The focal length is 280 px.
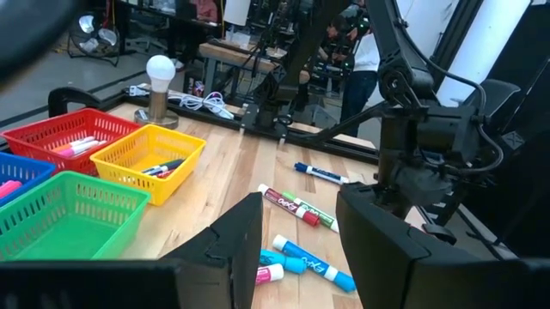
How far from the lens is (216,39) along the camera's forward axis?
206.4 centimetres

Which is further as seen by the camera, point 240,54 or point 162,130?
point 240,54

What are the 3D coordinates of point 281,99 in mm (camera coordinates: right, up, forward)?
(11, 142, 693)

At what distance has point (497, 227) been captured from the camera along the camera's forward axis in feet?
7.363

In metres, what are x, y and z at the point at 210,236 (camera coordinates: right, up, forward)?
(-0.016, -0.020, 0.068)

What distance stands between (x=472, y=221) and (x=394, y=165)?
2.576 metres

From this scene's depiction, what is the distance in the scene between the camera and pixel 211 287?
0.155 feet

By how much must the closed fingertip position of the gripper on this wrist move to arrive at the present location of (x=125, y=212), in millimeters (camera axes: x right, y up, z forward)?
(-198, -50, 233)

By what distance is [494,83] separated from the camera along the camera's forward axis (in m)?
1.959

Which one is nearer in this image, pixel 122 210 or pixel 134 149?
pixel 122 210

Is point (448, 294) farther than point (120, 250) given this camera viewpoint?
No

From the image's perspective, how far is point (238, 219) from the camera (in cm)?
7.9

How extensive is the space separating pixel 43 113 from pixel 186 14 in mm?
2097

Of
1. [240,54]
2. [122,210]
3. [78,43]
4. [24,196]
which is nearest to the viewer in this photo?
[24,196]

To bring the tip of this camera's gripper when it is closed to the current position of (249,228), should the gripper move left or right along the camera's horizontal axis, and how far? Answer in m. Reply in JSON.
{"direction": "left", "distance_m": 0.017}

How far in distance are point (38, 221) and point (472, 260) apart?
1.303ft

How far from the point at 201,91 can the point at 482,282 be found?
91.29 inches

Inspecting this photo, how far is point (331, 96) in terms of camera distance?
3590 mm

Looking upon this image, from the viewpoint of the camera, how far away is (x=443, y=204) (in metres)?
0.788

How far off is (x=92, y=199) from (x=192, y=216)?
5.07 inches

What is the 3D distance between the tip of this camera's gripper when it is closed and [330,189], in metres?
0.479

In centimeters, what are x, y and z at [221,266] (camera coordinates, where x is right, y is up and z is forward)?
(-1.1, -2.1, 5.4)

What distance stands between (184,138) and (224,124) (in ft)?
0.747

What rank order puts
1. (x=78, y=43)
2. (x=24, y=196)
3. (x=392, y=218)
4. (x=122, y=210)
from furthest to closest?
(x=78, y=43) → (x=122, y=210) → (x=24, y=196) → (x=392, y=218)

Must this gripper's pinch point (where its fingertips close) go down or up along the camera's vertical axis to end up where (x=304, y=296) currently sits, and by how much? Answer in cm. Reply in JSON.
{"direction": "down", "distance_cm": 14.9}

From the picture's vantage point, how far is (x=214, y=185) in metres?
0.487

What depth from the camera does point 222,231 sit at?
0.233 ft
